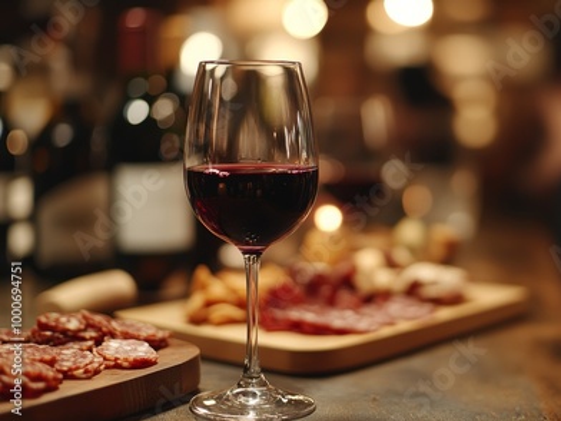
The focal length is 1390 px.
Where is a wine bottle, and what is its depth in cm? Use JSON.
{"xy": [146, 162], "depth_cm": 137.6}
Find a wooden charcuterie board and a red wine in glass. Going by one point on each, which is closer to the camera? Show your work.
Wooden charcuterie board: at (341, 347), depth ≈ 109.3 cm
Red wine in glass: at (252, 201), depth ≈ 97.4 cm
Compare the depths: 97.4 < 109.3
Answer: red wine in glass
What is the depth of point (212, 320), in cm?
116.1
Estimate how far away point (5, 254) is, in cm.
140.1
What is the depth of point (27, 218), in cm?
140.7
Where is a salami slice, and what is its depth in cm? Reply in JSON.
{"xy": [126, 354], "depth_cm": 97.5}
